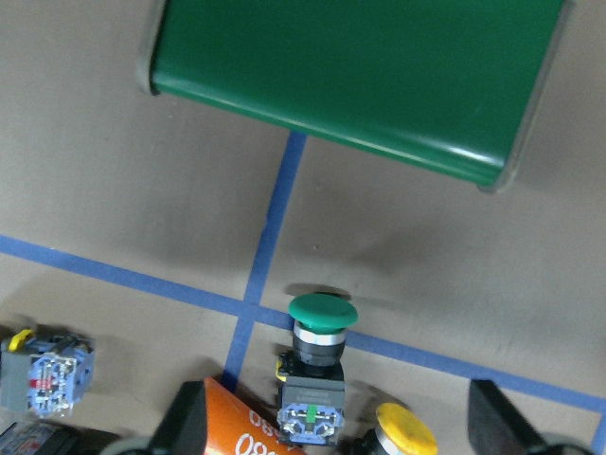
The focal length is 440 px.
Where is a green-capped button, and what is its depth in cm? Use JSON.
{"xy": [323, 313], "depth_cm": 23.1}
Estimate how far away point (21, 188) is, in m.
0.25
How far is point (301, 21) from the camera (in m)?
0.17
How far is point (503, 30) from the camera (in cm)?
17.3
